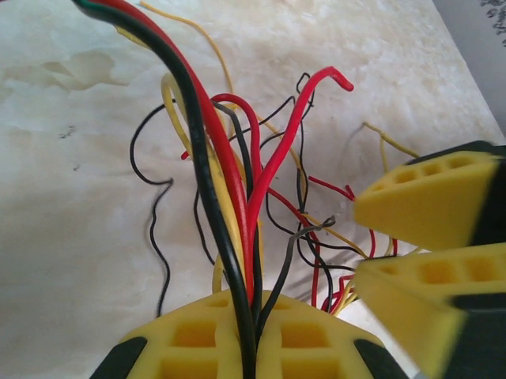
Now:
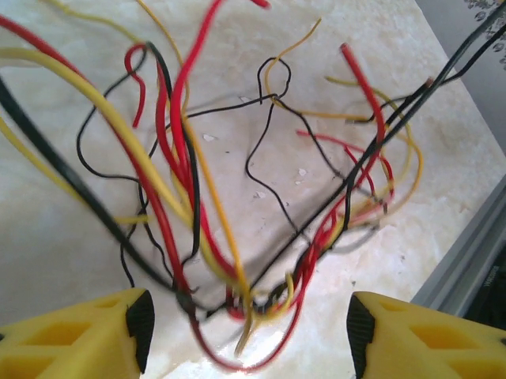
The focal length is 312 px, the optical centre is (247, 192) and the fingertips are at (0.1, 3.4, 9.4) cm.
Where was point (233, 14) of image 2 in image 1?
[291, 52]
